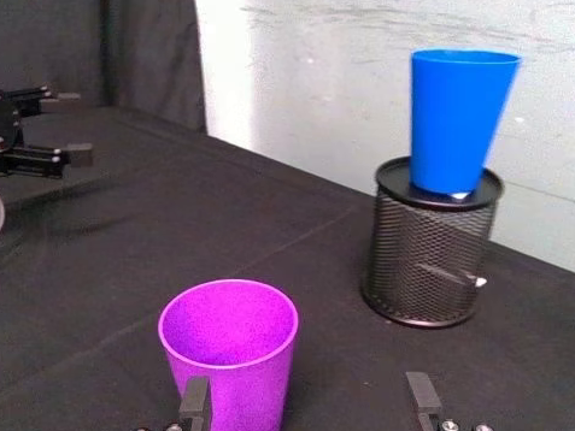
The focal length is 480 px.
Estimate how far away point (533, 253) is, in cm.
69.1
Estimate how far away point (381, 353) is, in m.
0.31
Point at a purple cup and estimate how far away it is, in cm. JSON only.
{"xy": [229, 331], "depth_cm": 26.0}
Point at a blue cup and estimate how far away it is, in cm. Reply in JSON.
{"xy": [462, 86], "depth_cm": 26.4}
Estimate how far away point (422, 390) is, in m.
0.15
